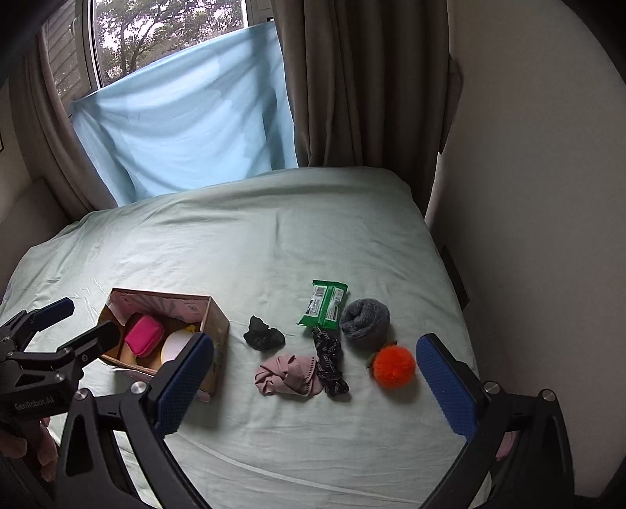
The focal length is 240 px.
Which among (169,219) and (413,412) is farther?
(169,219)

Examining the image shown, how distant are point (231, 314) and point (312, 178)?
1.589 feet

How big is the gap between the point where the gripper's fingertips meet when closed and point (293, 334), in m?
0.338

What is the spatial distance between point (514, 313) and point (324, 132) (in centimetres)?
76.8

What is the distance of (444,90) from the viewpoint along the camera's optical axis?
1.733 feet

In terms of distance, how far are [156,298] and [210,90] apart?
851 mm

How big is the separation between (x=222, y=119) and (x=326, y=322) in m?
0.929

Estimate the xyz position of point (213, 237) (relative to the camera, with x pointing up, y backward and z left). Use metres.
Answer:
(0.085, -0.660, 0.290)

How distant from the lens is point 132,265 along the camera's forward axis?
2.043ft

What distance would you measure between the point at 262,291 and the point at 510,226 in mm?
613

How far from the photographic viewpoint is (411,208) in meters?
0.651

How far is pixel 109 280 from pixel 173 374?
2.645ft

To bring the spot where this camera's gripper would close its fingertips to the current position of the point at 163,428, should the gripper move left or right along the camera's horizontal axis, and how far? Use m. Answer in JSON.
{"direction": "left", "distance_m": 0.053}

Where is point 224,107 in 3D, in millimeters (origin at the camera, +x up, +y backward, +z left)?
(664, -798, 367)

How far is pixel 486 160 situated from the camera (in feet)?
1.582

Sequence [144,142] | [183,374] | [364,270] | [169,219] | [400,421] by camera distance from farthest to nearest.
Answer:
1. [144,142]
2. [169,219]
3. [364,270]
4. [400,421]
5. [183,374]

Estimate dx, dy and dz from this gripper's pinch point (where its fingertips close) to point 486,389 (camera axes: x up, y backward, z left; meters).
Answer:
(-0.008, 0.067, -0.062)

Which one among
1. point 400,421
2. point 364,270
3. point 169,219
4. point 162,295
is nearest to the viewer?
point 400,421

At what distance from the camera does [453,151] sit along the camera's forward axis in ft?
2.113

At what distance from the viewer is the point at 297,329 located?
457 mm

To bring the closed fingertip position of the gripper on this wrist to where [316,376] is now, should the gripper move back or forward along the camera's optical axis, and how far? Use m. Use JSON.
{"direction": "forward", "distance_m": 0.258}

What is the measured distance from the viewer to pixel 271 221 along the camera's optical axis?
67.3cm

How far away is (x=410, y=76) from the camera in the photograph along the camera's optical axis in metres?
0.571

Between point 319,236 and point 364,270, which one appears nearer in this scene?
point 364,270

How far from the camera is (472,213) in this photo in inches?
23.44

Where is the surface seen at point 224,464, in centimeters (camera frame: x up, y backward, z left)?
(-33.8, -28.6, 15.1)

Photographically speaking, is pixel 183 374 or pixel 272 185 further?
pixel 272 185
